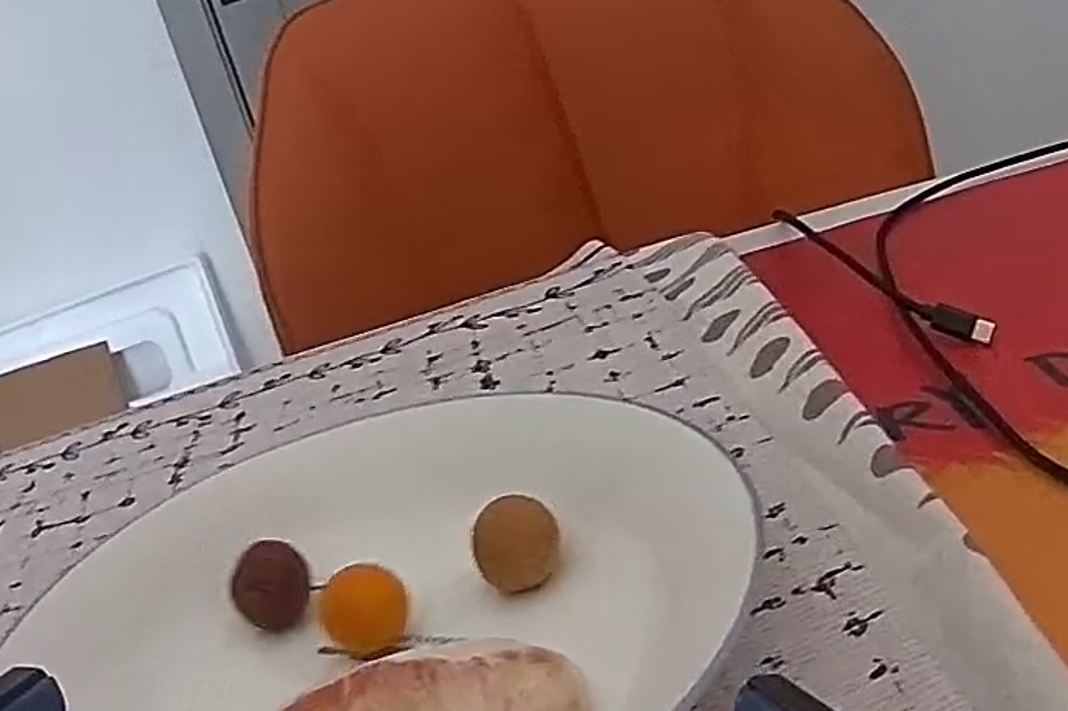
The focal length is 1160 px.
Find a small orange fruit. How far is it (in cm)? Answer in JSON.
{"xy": [363, 606], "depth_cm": 30.1}
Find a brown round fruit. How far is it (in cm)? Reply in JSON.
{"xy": [518, 541], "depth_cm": 30.8}
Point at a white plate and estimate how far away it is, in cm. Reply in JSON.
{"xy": [654, 503], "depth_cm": 29.7}
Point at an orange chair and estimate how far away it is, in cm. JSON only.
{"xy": [592, 101], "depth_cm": 80.7}
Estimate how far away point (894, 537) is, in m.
0.28
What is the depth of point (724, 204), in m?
0.80
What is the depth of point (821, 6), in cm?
74.2
